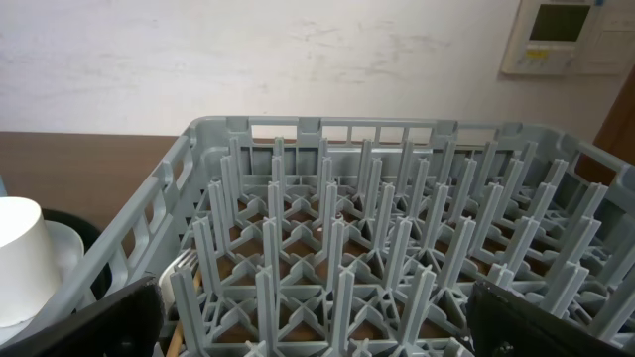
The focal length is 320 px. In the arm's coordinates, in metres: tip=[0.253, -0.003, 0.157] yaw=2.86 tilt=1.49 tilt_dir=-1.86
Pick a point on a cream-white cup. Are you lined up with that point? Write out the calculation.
Cream-white cup: pixel (30, 273)
Going straight down, the gripper lands: below the picture
Offset right in the picture ≈ -0.219 m
Offset up in the picture ≈ 0.115 m
Picture right, in the arm's axes = (cos(yaw), sin(yaw)) = (cos(2.86), sin(2.86)) = (-0.961, 0.278)
Picture up, in the arm's axes = (-sin(yaw), cos(yaw)) = (-0.278, -0.961)
Move = offset right · picture right + offset up · picture up = -0.219 · (-0.961, 0.278) + 0.115 · (-0.278, -0.961) = (0.178, -0.171) m
Goal = tip + move = (0.253, -0.003) + (0.178, -0.171) = (0.431, -0.174) m
Distance to move = √(0.178² + (-0.171)²) = 0.247 m
Lined up (within 0.02 m)? 0.247 ≥ 0.02, so no
